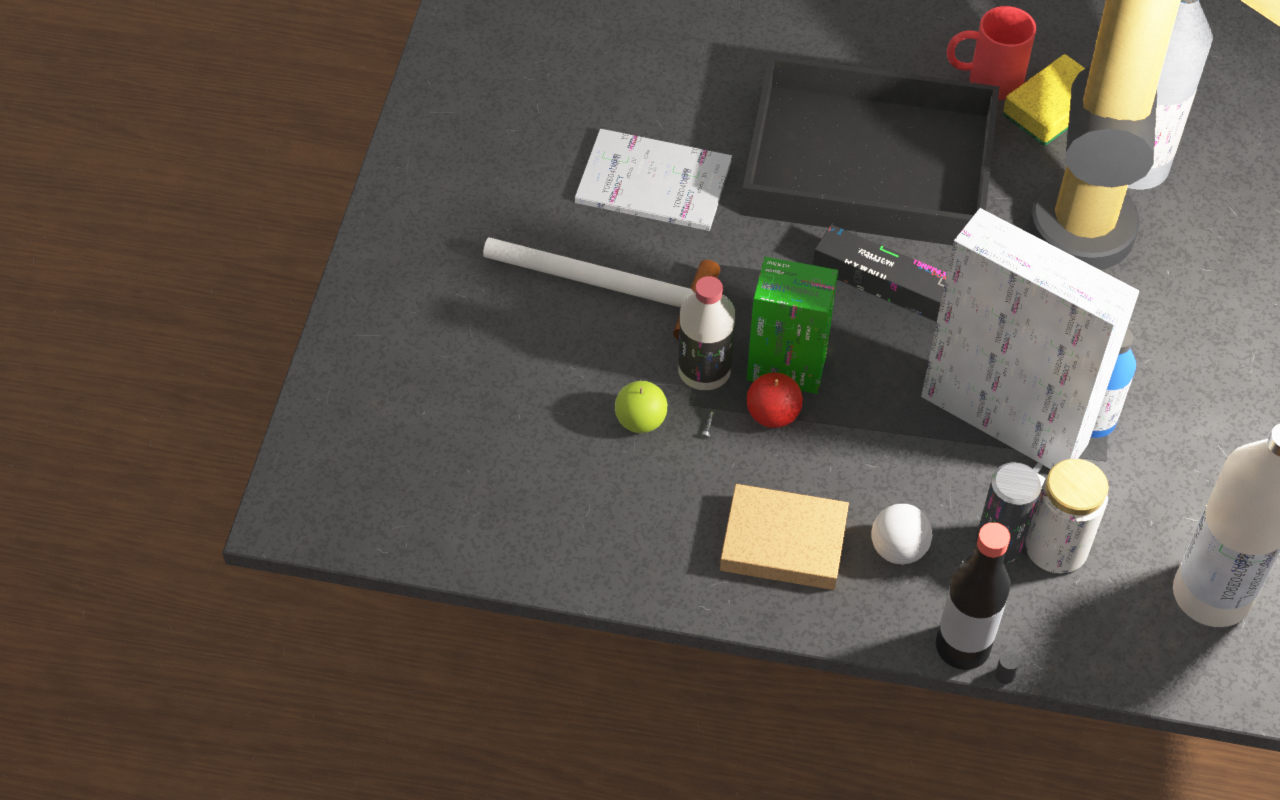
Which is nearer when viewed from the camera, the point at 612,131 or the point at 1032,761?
the point at 612,131

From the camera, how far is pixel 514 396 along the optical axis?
2.44m

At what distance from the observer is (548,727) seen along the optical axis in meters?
2.96

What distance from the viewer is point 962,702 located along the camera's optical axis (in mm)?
2985

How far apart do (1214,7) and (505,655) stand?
1344 millimetres

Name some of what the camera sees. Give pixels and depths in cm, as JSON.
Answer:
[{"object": "sponge", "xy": [1044, 101], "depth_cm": 266.5}, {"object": "can", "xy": [1012, 504], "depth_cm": 221.0}]

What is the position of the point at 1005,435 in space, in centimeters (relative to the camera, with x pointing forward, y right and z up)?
(239.5, 42.1, -4.1)

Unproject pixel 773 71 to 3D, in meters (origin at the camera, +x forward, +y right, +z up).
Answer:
(2.696, 0.173, 0.426)

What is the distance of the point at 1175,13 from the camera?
2255 millimetres

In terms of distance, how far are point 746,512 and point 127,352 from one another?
4.563 ft

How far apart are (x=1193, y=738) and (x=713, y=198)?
42.15 inches

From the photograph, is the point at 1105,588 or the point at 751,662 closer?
the point at 1105,588

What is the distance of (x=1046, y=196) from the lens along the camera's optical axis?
8.451 ft

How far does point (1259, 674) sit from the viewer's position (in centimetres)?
224.1

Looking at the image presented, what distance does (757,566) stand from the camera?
228.5cm

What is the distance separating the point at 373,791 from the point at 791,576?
88.8 cm

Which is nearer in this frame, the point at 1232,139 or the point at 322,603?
the point at 1232,139

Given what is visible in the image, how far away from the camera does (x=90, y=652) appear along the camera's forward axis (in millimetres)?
3021
